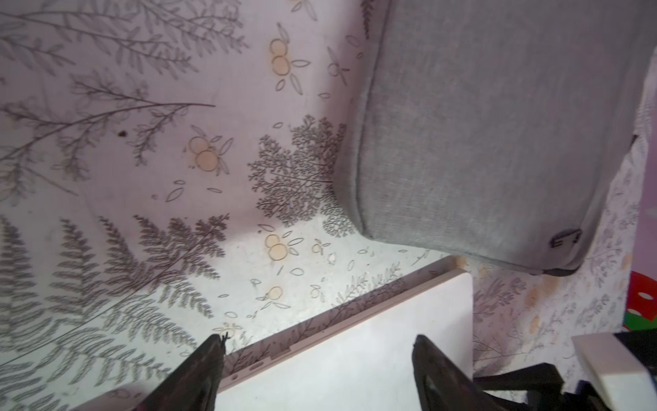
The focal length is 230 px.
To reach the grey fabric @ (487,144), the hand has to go right.
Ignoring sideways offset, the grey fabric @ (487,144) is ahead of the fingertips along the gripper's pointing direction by 3.2 inches.
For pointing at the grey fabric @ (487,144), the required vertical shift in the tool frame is up.
